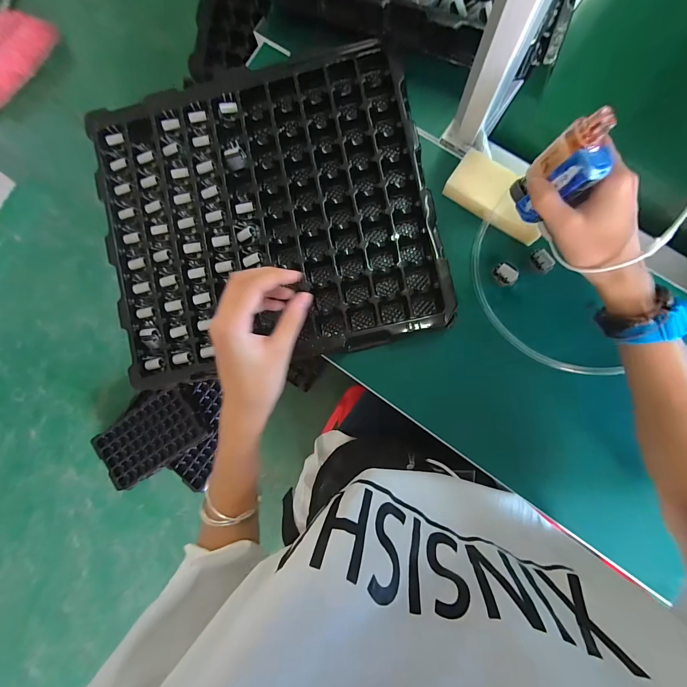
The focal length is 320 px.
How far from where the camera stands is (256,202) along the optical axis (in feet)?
1.264

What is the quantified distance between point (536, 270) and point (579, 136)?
0.148m

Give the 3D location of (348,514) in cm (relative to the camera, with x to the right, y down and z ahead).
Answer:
(0.4, 13.9, 26.2)

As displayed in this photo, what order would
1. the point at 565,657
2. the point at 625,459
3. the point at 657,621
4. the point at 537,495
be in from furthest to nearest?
the point at 537,495 → the point at 625,459 → the point at 657,621 → the point at 565,657

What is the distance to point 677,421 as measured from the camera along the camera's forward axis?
283 mm

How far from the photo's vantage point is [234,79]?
15.61 inches

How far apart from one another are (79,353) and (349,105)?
145.7cm

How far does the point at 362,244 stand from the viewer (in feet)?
1.214

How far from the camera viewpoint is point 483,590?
0.759ft

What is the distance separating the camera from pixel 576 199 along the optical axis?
282 mm

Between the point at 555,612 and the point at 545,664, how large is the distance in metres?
0.051

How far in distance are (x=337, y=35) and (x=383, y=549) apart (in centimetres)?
56.1

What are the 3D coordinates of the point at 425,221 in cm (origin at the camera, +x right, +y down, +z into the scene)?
(9.4, -14.0, 36.8)

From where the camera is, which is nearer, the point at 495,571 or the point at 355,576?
the point at 355,576

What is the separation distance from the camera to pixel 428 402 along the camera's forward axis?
1.293 ft

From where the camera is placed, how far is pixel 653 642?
0.209 metres

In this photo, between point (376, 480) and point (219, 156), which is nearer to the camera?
point (376, 480)

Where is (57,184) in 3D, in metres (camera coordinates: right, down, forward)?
(-1.186, -0.661, 1.332)

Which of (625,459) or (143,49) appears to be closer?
(625,459)

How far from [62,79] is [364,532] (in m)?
2.104

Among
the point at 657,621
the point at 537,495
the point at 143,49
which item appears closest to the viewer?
the point at 657,621

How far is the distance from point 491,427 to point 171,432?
1.110m

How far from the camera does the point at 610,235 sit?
0.269 metres
